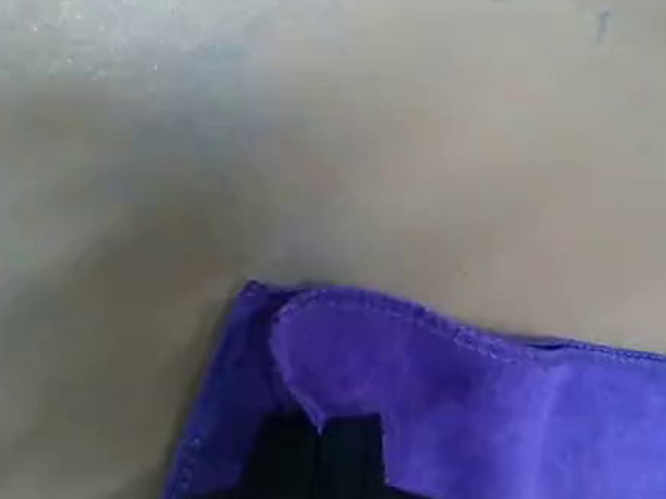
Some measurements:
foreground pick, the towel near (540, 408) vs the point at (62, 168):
point at (62, 168)
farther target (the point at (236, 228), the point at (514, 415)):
point at (514, 415)
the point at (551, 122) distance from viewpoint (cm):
18.5
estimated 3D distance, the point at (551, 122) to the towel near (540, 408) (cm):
9.6
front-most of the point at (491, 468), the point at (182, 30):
point at (182, 30)
